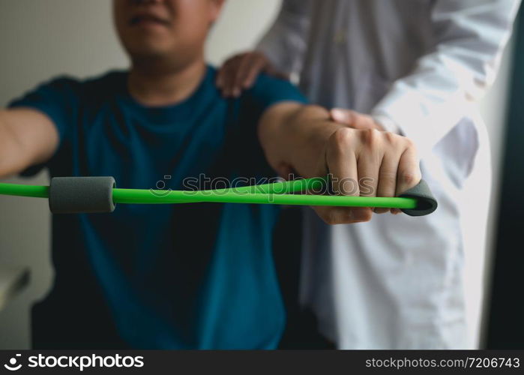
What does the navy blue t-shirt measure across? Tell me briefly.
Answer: Best guess: 0.489 m.
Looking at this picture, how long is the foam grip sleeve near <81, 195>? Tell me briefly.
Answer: 0.070 m end to end.
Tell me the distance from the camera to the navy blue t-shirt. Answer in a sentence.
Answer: It's about 1.170 m away.
